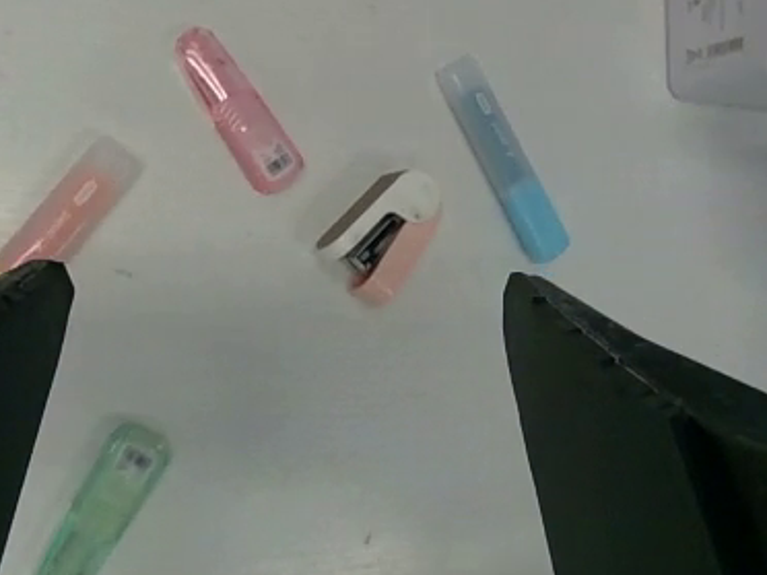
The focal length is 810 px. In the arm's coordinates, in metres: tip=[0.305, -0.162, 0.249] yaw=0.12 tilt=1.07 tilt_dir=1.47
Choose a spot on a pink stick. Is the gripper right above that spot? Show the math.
Pink stick: at (238, 108)
Spot straight below the gripper: (104, 300)
Error right in the image ≈ 0.055 m
Error up in the image ≈ 0.089 m
Image right, in the arm's axes = (cos(yaw), sin(yaw)) = (cos(0.12), sin(0.12)) = (0.993, 0.120)
Image up, in the arm's axes = (-sin(yaw), cos(yaw)) = (-0.120, 0.993)
Move = error right * image right + error up * image up = 0.055 * (0.993, 0.120) + 0.089 * (-0.120, 0.993) = (0.044, 0.095) m
Target = tip + move = (0.305, -0.162) + (0.044, 0.095) = (0.349, -0.067) m
Distance to move = sqrt(0.044^2 + 0.095^2) = 0.105 m
Lined up (within 0.02 m)? 0.105 >= 0.02, so no
